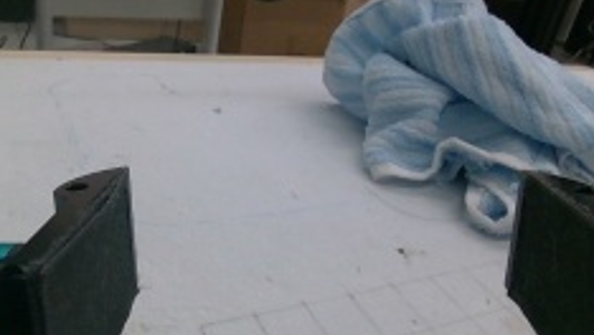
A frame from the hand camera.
**Give me the range from the camera to the spot at pixel [374, 211].**
26.7 cm

**Give me the range from the camera to the light blue towel near [496, 102].**
28.9 cm

**Give me the range from the camera to the spot at pixel [382, 300].**
20.8 cm

**Give me the range from the camera to the spot at pixel [514, 49].**
29.8 cm

**Give me the range from the camera to the spot at pixel [148, 171].**
26.0 cm

